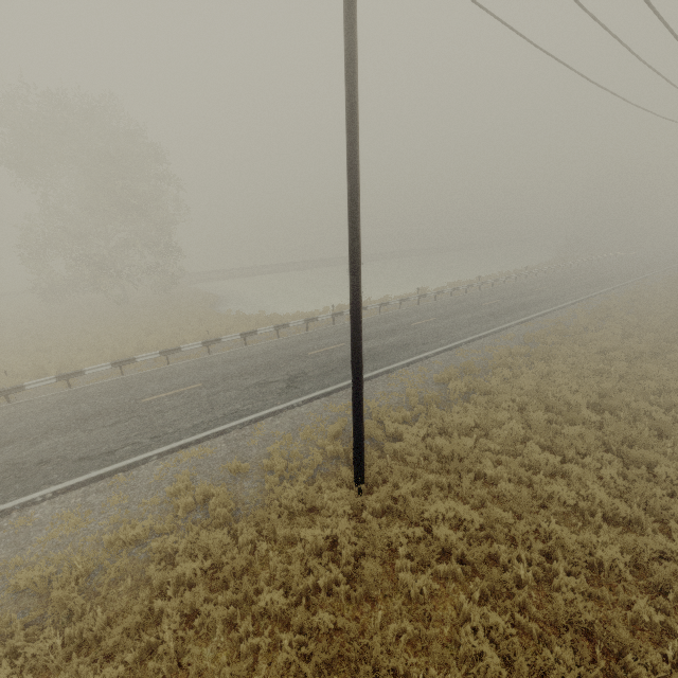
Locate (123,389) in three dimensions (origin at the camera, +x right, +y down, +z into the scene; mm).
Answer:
(-9007, 2102, 14164)

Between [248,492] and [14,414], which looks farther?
[14,414]

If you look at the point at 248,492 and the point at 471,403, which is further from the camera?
the point at 471,403

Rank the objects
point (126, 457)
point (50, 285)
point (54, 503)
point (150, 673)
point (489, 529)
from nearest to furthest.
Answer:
point (150, 673), point (489, 529), point (54, 503), point (126, 457), point (50, 285)

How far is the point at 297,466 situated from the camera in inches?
370

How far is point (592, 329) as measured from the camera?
64.1 ft

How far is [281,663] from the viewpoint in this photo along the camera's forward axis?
5.20 meters

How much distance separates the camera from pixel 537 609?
5988 mm

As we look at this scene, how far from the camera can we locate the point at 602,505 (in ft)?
25.1

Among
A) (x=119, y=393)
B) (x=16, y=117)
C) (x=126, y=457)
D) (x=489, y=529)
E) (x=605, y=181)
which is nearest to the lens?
(x=489, y=529)

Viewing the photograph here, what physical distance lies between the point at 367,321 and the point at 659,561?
17.2 m

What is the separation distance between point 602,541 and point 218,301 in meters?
32.1

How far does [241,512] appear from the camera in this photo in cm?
816

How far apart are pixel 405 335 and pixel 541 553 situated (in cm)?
1313

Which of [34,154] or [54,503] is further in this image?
[34,154]

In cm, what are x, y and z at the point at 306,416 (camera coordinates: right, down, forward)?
(-114, 275, 1198)

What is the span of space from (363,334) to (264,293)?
19766 mm

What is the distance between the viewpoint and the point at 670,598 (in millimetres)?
5789

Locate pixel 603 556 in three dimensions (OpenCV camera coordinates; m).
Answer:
(4.91, 4.05, 6.30)

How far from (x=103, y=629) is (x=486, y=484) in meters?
8.56

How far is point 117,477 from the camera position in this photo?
9.30m

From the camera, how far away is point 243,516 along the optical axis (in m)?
8.08
